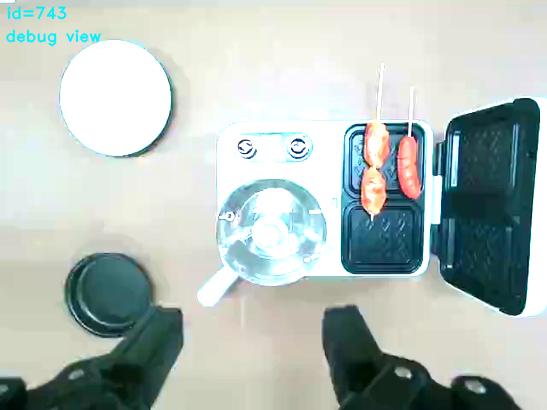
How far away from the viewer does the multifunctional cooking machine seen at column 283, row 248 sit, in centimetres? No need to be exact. 47
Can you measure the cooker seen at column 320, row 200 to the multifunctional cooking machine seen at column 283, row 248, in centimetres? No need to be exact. 13
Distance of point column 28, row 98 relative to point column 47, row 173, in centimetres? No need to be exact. 14
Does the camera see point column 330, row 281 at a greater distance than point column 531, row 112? Yes.
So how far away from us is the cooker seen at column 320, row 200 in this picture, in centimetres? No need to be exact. 55
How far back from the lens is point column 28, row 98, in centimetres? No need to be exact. 61
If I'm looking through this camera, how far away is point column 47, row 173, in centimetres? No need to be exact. 62
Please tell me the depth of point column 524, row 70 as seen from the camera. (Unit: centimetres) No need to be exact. 57
